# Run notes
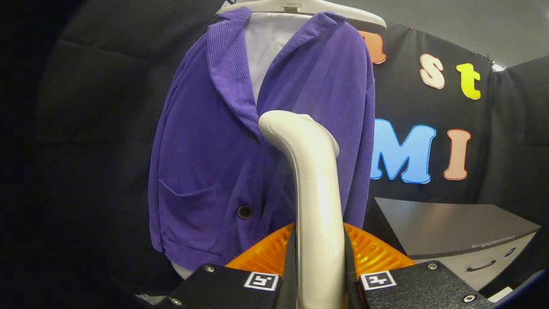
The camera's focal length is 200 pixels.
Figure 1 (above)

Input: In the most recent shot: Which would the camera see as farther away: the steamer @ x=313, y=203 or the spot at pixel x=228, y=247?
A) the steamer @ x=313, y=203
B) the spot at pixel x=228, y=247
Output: B)
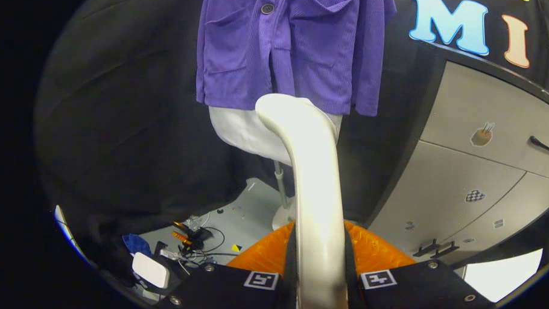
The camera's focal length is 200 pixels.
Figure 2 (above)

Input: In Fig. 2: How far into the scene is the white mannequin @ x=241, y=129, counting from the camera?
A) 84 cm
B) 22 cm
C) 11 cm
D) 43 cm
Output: D)
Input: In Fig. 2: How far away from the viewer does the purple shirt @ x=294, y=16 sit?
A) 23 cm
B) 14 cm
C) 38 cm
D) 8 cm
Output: A)
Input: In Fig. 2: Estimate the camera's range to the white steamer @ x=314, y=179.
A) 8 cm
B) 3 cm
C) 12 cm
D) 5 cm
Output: C)
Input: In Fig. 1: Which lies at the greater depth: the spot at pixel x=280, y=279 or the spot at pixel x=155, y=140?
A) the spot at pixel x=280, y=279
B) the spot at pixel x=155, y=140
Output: B)
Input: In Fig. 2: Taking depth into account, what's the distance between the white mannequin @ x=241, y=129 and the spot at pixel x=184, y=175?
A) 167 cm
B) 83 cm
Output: B)
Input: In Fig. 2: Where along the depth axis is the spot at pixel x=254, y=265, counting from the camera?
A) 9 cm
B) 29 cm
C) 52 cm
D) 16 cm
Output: A)
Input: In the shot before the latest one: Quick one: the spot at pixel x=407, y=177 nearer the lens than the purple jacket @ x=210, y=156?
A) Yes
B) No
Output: B)
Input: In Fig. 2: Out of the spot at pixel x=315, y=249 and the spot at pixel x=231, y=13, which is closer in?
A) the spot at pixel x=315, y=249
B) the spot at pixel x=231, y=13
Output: A)
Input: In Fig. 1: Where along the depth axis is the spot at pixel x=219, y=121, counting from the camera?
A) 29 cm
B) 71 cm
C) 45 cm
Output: A)
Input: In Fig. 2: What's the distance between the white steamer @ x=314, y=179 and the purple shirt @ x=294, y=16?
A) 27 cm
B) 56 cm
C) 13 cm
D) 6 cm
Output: A)
